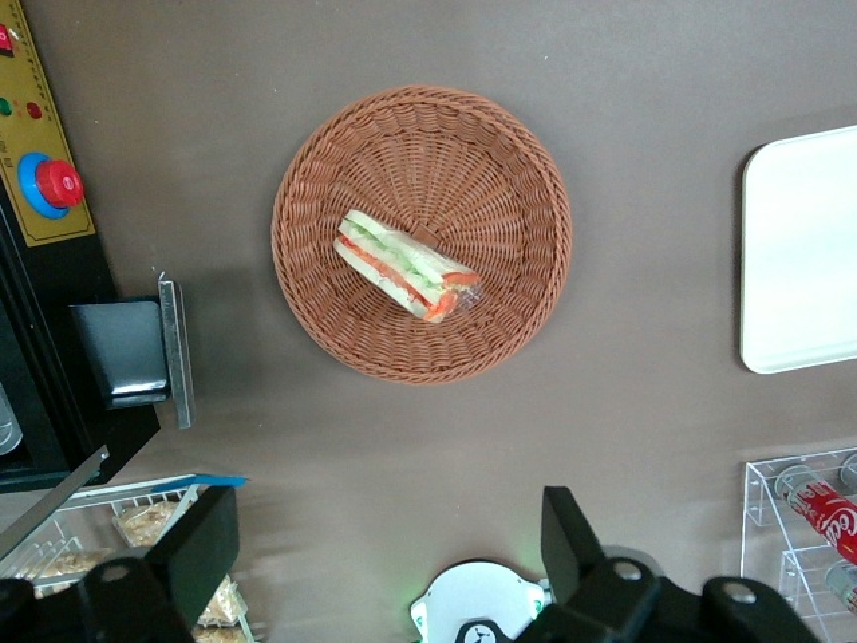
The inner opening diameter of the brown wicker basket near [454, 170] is 273 millimeters.
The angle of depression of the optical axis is 71 deg.
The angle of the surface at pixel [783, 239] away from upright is 89 deg.
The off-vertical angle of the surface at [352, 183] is 87 deg.
